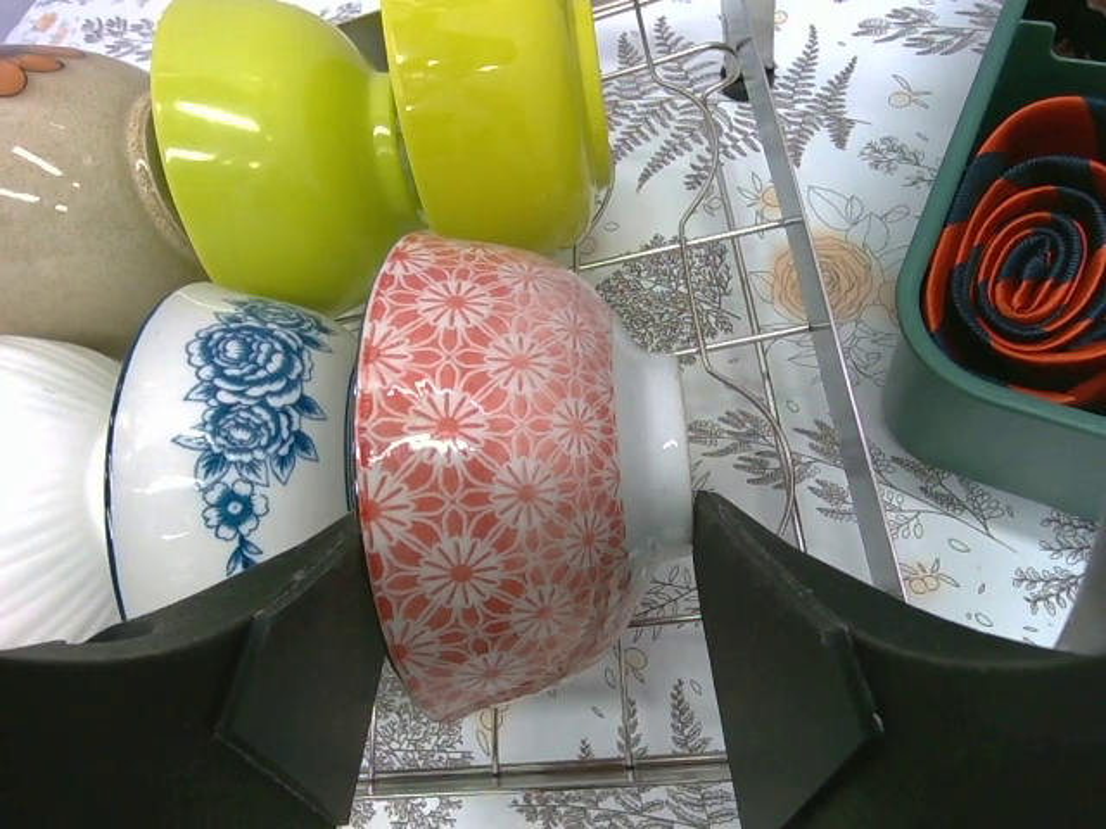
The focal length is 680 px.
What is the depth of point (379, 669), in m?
0.126
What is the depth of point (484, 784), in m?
0.234
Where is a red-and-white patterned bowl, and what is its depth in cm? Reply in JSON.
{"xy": [515, 543], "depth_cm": 11.6}
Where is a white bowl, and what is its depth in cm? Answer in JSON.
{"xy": [228, 465], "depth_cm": 14.4}
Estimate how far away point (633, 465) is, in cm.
12.7
